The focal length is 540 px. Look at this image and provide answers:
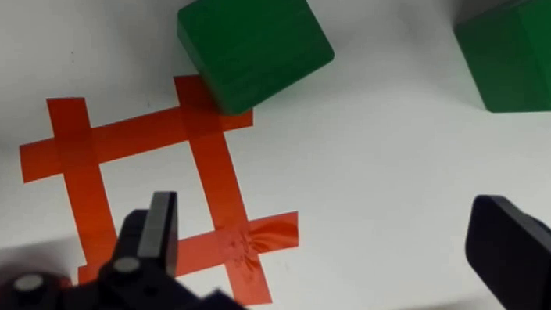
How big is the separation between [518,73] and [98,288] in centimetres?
21.7

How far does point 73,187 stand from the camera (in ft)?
0.844

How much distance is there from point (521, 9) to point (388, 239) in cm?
12.6

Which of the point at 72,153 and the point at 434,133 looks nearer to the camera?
the point at 72,153

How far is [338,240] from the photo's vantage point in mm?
285

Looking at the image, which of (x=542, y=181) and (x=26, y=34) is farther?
(x=542, y=181)

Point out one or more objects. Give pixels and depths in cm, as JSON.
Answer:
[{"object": "dark green cube", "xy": [262, 34], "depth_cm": 21.9}]

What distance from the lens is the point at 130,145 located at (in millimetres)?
261

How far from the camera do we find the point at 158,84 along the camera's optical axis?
0.858ft

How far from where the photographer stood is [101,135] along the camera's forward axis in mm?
258

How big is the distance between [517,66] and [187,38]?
5.90 inches

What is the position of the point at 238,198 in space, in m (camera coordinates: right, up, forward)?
(-0.019, -0.022, 0.273)

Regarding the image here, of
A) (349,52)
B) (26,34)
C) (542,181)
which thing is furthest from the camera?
(542,181)

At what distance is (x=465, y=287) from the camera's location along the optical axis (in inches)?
11.81

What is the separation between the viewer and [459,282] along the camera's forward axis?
29.9 centimetres

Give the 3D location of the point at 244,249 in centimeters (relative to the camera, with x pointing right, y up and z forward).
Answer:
(-1.7, -4.8, 27.6)

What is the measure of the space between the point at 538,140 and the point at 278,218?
146 mm

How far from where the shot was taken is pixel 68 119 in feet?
0.835
